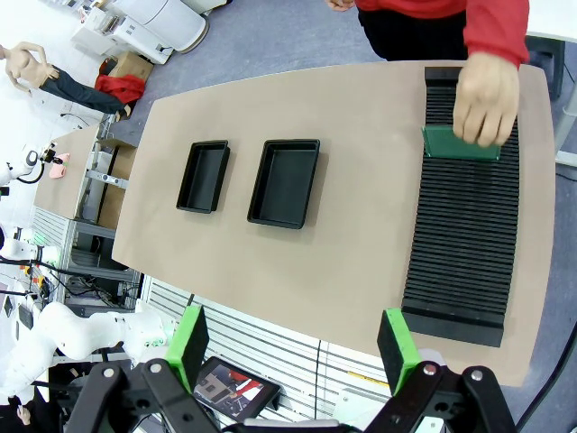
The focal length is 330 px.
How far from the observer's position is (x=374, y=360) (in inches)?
25.67

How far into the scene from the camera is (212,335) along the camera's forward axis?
0.90 metres

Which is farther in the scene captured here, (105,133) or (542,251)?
(105,133)

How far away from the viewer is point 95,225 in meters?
1.80

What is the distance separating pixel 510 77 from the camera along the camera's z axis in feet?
1.03

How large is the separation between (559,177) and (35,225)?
3.39 metres

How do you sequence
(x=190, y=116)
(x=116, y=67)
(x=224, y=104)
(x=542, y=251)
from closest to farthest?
(x=542, y=251), (x=224, y=104), (x=190, y=116), (x=116, y=67)

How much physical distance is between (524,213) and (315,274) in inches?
16.00

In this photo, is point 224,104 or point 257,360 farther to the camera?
point 224,104

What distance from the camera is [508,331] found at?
0.42 meters

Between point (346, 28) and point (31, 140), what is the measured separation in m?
3.05

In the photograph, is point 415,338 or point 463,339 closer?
point 463,339

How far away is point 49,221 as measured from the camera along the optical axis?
1.83 meters

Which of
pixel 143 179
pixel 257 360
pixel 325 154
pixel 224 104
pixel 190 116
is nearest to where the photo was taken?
pixel 325 154

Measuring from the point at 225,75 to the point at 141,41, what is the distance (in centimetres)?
106.0

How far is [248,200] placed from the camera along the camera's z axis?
0.74 meters

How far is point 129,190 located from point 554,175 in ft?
3.90

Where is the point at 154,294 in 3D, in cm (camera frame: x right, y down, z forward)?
(-46.8, 24.2, 105.3)

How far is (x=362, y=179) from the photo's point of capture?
1.997 ft

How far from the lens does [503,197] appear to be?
17.66 inches

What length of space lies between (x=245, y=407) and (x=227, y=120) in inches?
29.18

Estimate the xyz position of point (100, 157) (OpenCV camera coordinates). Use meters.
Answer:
(-1.499, -0.545, 2.247)

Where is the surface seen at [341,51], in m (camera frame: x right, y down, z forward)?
(0.322, -1.046, 1.734)
